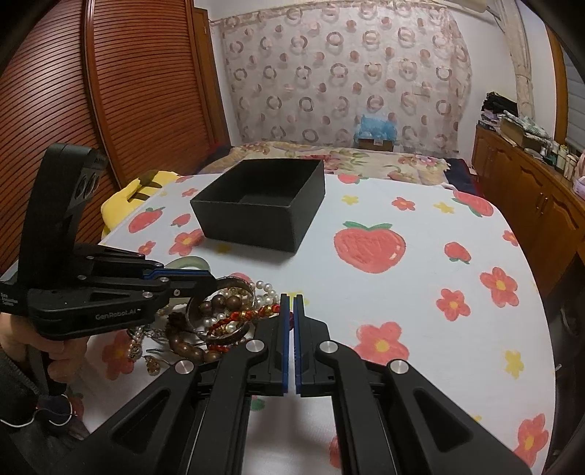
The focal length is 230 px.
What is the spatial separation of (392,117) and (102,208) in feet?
7.039

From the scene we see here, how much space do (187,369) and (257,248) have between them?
0.194 m

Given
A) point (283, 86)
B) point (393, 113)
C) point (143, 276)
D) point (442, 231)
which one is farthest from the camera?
point (283, 86)

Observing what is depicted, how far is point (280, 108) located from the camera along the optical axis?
6.207ft

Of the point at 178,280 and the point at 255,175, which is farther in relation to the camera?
the point at 255,175

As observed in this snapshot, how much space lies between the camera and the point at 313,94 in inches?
67.70

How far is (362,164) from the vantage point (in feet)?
3.627

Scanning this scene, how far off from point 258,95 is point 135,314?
2.342 metres

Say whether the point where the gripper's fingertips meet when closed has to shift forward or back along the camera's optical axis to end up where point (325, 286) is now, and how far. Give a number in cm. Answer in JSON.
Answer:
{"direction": "forward", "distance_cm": 7.0}

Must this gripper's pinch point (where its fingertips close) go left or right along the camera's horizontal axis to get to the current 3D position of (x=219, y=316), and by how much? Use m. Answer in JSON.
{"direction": "left", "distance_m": 0.060}

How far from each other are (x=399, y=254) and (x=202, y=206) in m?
0.220

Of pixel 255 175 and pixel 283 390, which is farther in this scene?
pixel 255 175

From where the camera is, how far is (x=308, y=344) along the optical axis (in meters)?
0.083

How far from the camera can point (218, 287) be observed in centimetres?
18.3

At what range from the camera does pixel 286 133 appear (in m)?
2.065

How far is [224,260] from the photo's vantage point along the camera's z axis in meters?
0.242

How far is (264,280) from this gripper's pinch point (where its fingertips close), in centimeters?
9.0

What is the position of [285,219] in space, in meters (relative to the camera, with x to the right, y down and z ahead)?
(-0.006, -0.026, 0.209)

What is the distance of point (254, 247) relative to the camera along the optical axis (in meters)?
0.254

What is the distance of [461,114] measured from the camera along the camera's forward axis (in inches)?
51.32

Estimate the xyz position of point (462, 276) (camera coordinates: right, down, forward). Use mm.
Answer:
(173, 30, 178)

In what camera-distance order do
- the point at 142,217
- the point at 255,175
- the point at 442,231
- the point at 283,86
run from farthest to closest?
the point at 283,86
the point at 142,217
the point at 255,175
the point at 442,231

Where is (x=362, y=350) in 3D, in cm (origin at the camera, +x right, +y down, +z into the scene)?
(5.3, 7.7, 14.8)

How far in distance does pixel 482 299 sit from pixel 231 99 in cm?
253.0

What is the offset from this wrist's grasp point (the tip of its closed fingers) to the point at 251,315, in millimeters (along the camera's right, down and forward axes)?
(-30, 12, 22)

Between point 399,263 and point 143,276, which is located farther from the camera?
point 399,263

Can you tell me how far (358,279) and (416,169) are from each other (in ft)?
3.657
